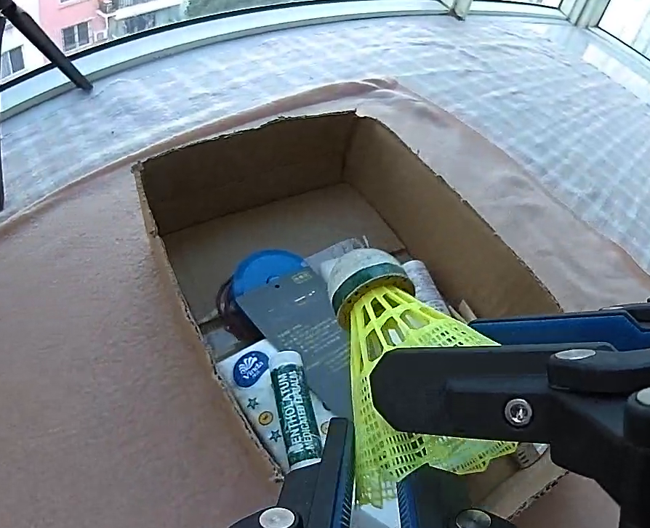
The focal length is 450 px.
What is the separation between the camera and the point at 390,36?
620 mm

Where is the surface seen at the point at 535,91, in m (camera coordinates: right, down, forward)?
(0.310, -0.273, 0.593)

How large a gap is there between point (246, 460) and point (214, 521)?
0.117 feet

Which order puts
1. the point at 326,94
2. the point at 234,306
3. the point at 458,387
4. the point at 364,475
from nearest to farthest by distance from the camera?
the point at 458,387 < the point at 364,475 < the point at 234,306 < the point at 326,94

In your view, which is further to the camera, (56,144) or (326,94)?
(326,94)

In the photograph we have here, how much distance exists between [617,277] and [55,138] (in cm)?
53.5

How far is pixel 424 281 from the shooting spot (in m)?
0.27

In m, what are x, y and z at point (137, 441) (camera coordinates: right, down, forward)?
(-0.100, 0.088, 0.204)

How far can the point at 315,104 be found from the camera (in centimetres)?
43.4

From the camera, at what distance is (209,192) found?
0.946 feet

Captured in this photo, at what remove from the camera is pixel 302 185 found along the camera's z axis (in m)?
0.33

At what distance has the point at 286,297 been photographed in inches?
9.42

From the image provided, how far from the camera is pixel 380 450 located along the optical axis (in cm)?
10.3

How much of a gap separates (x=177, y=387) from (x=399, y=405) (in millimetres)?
170

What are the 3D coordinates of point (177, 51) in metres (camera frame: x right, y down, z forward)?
(-0.188, -0.266, 0.492)

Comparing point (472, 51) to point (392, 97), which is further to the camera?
point (472, 51)

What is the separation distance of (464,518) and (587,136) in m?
0.62

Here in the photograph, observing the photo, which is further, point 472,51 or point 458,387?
point 472,51

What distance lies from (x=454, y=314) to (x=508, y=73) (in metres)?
0.53

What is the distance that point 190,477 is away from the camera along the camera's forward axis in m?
0.20

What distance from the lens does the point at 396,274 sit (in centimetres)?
13.0

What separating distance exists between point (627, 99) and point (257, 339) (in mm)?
904

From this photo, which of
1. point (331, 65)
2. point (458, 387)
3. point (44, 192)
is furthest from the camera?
point (331, 65)
